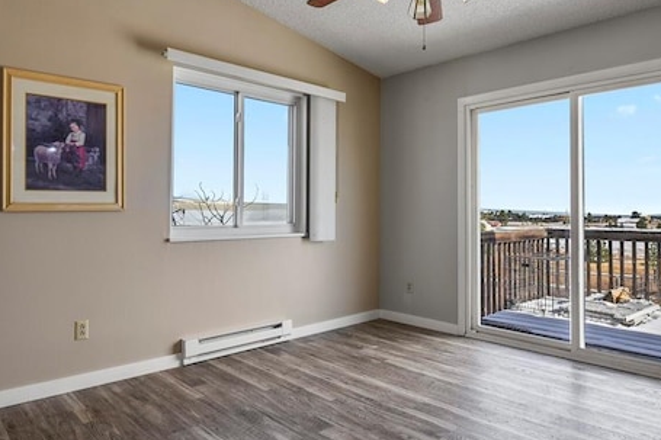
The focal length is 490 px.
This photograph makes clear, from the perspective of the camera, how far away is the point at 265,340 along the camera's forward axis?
419 centimetres

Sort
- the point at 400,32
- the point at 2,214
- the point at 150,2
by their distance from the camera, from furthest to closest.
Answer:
the point at 400,32
the point at 150,2
the point at 2,214

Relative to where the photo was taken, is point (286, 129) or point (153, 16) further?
point (286, 129)

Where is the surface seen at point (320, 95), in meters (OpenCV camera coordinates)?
(-0.09, -1.16, 4.48)

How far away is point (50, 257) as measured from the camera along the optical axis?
10.3 feet

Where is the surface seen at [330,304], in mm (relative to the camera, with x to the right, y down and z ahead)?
(5, 818, 4805)

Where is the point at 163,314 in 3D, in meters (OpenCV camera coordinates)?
(-1.22, 0.69, 3.65)

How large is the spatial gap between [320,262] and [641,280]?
2653 mm

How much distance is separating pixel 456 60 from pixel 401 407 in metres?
3.15

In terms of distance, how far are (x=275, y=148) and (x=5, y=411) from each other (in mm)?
2694

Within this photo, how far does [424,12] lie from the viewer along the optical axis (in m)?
2.32

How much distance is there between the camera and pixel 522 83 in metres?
4.04

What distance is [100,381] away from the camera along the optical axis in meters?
3.35

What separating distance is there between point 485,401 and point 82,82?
3.27 meters

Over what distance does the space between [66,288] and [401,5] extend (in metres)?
3.12

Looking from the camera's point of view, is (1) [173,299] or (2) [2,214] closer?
(2) [2,214]

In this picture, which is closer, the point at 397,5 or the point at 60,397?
the point at 60,397

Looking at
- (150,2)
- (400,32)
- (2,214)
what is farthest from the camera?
(400,32)

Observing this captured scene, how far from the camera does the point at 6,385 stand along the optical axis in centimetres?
301

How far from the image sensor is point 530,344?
4.05 meters

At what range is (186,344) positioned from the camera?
3.70 meters

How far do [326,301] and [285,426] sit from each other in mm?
2111

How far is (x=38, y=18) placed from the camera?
3048 mm
